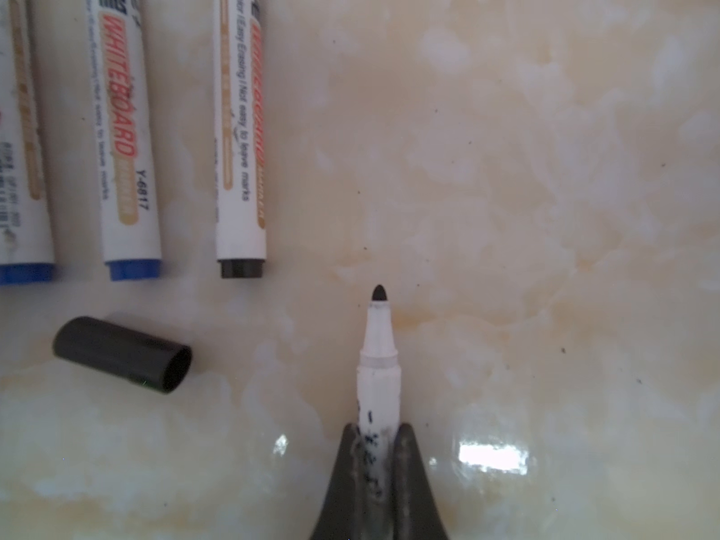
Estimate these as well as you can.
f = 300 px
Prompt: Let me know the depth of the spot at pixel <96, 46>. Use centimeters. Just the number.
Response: 9.3

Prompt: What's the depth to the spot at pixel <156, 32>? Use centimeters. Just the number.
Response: 10.5

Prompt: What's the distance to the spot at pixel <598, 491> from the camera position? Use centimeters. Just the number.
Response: 9.6

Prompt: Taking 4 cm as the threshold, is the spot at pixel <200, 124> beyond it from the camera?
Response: yep

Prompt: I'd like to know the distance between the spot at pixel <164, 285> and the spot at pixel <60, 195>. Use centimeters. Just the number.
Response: 4.4

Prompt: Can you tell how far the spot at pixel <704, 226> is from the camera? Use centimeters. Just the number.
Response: 9.5

